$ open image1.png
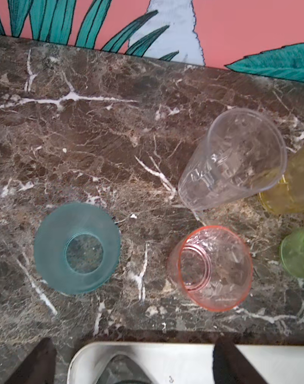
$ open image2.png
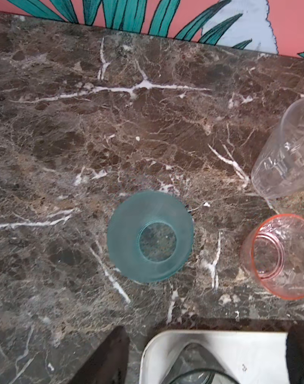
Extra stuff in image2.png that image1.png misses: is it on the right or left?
Left.
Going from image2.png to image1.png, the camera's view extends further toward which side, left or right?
Right.
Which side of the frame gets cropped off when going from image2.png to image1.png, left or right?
Left.
